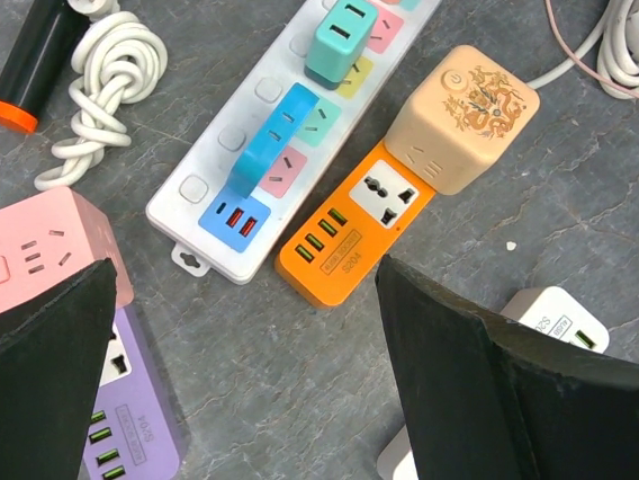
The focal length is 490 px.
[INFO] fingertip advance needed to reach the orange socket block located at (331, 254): 3.5 inches
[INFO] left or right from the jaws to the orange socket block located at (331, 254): right
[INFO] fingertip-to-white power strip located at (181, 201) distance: 6.5 inches
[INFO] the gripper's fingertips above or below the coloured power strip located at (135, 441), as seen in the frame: above
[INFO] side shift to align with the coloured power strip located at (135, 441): left 2.5 inches
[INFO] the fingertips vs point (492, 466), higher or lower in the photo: higher
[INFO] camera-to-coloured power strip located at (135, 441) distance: 10.6 inches
